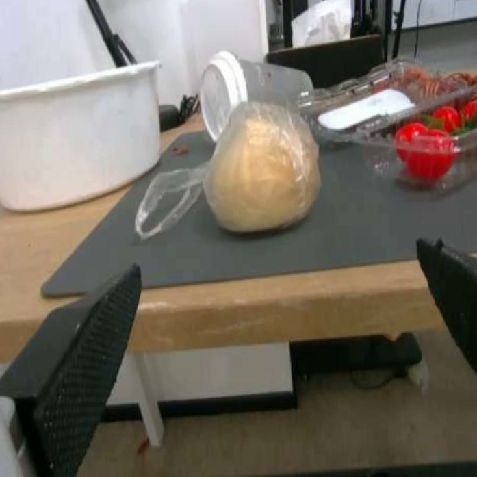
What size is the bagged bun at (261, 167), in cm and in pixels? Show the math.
Real size ≈ 7.5 cm
Edges: (209, 167), (317, 167)
Size in pixels = 317 − 209 = 108 px
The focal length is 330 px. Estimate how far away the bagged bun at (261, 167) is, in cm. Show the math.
Depth = focal length × real size ÷ size in pixels = 330 × 7.5 ÷ 108 = 22.9 cm
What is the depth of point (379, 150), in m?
0.28
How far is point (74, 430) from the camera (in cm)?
7.6
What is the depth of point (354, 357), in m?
1.13
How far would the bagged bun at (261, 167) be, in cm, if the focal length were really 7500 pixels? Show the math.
Depth = focal length × real size ÷ size in pixels = 7500 × 7.5 ÷ 108 = 520.8 cm
